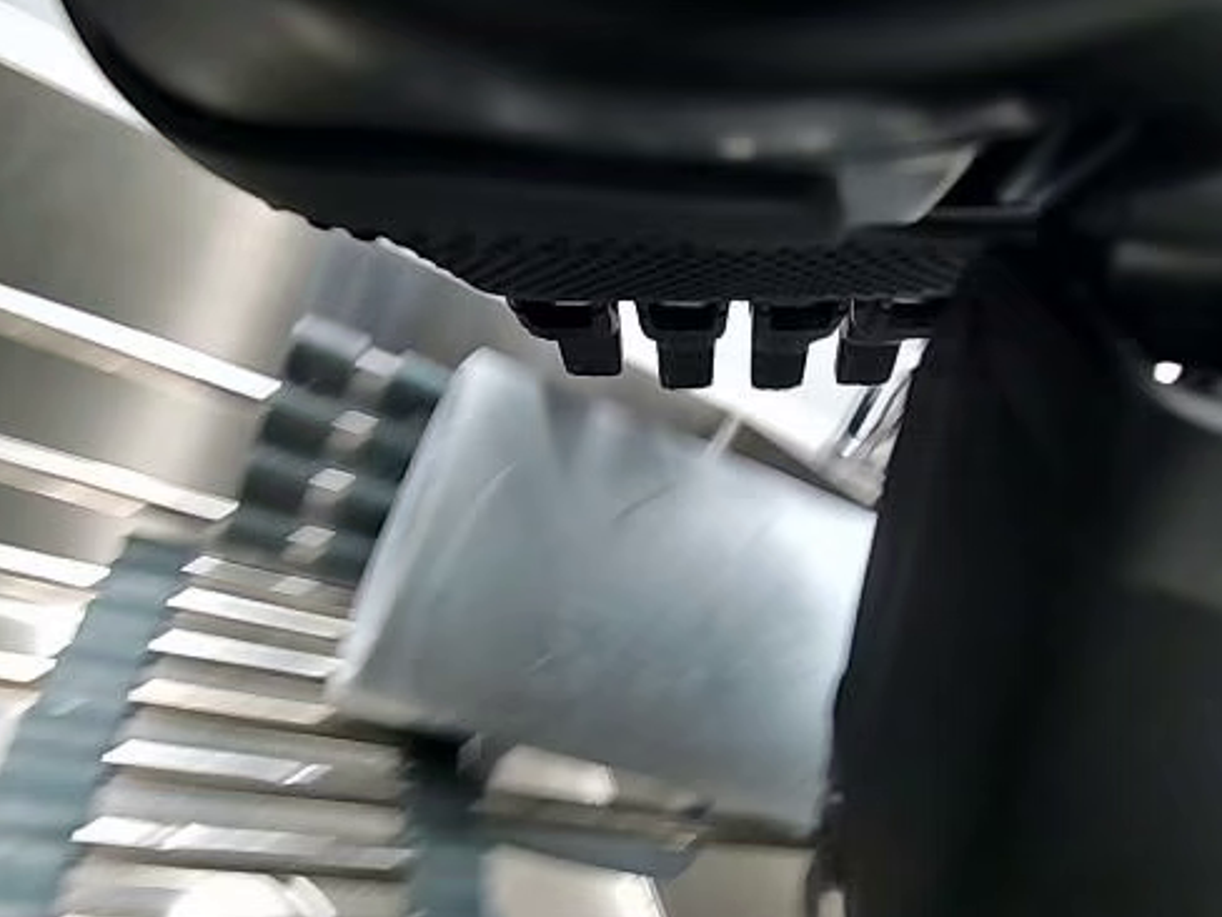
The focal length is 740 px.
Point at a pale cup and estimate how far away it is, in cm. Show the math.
Pixel: (602, 610)
Edge pixels: (570, 756), (658, 425)
Size in the image = sqrt((658 - 570)^2 + (756 - 425)^2) = 342 px
Real size: about 7.4 cm
Distance = focal length * real size / size in the image = 740 * 7.4 / 342 = 16.0 cm
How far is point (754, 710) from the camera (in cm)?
17.2
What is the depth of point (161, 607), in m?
0.12
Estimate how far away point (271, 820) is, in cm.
12.0
